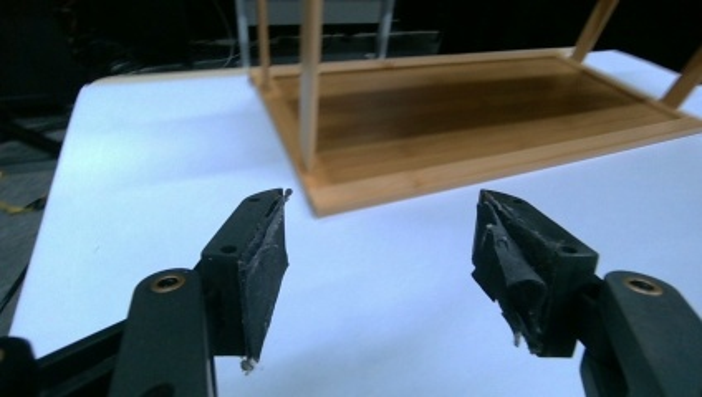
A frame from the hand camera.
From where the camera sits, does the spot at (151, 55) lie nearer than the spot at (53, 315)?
Nope.
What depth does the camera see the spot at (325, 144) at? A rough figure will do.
Roughly 301 millimetres.
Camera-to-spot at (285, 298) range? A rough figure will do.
Roughly 195 millimetres.
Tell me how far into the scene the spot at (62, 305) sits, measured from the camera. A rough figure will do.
Roughly 179 millimetres.
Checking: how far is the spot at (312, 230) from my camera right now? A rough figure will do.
Roughly 234 millimetres.
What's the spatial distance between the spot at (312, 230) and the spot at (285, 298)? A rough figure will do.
Roughly 52 millimetres.
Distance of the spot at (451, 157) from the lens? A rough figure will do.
Roughly 306 millimetres.
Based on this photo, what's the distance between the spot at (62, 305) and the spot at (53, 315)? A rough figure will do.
Roughly 6 millimetres.
